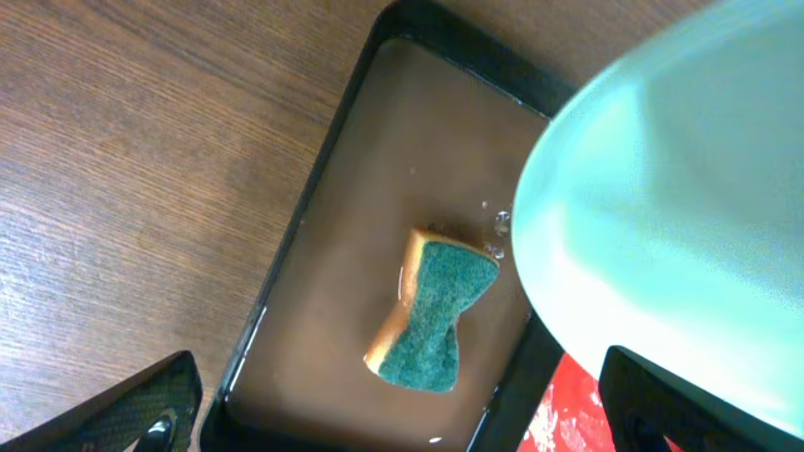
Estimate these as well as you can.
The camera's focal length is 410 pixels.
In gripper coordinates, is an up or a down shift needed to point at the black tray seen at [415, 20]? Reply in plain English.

In the gripper's own frame, the vertical direction toward the black tray seen at [415, 20] is up.

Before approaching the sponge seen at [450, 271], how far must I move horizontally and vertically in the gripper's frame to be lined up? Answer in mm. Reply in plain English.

Aligning the claw with the sponge seen at [450, 271] in the gripper's frame takes 26 mm right and 55 mm down.

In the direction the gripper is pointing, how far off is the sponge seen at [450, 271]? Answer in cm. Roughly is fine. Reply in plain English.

Along the tool axis, the sponge seen at [450, 271] sits beyond the tool tip by 13 cm.

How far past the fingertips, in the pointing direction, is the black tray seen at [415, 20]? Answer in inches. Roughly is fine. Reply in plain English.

Along the gripper's pointing direction, the black tray seen at [415, 20] lies ahead of the fingertips by 7 in.

